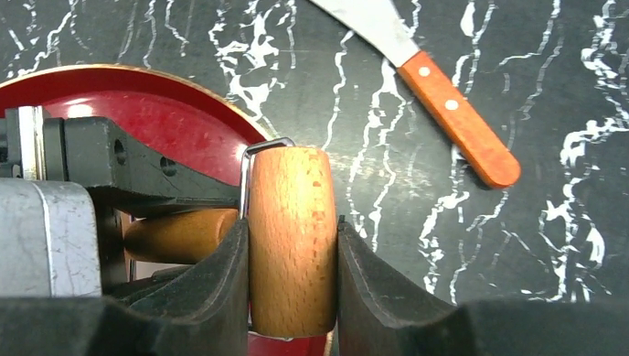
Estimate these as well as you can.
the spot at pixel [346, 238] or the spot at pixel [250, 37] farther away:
spot at pixel [250, 37]
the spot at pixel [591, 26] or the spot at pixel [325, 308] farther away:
spot at pixel [591, 26]
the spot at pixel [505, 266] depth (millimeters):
294
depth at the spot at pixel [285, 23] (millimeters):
294
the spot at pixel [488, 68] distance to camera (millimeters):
305
